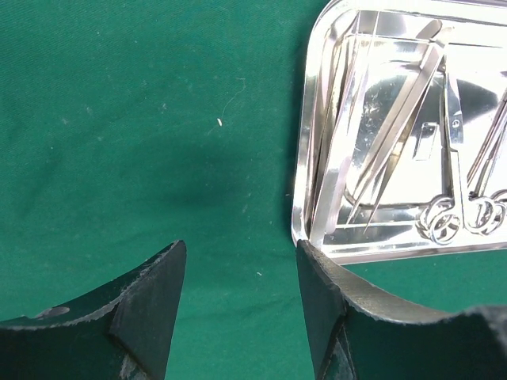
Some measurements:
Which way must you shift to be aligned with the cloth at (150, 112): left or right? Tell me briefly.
Left for the cloth.
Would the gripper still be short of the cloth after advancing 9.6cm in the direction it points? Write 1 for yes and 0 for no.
0
